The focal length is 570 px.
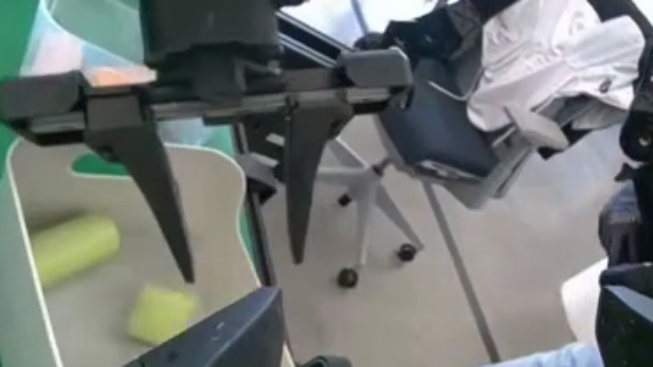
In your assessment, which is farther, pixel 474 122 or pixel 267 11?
pixel 474 122

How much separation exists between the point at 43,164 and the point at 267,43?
0.152 meters

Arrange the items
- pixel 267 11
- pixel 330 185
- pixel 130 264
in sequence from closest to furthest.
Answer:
1. pixel 267 11
2. pixel 130 264
3. pixel 330 185

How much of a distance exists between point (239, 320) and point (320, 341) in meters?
1.406

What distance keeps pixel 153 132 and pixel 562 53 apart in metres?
1.365

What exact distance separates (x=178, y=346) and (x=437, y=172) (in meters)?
1.332

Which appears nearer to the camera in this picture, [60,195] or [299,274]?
[60,195]

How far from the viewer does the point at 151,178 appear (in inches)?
10.09

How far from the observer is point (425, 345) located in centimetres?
168.3

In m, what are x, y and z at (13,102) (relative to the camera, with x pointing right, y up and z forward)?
(-0.124, 0.032, 0.242)

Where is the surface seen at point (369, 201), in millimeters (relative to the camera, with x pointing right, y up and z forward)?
(145, -60, 1875)

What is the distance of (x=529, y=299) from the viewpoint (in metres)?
2.246

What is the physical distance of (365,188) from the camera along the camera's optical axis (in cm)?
187.4

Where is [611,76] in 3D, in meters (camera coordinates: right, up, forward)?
(0.681, 0.257, 1.308)

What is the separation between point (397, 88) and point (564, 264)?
270.5cm

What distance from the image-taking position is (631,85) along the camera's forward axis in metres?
1.278

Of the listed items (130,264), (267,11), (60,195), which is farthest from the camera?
(130,264)

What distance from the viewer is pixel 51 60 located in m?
0.401

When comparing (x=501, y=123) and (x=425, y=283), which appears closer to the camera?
(x=501, y=123)

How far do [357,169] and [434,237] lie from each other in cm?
43.7

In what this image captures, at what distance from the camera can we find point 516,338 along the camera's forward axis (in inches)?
79.13

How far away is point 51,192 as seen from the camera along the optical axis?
1.075 ft

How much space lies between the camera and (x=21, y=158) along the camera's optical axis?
293mm
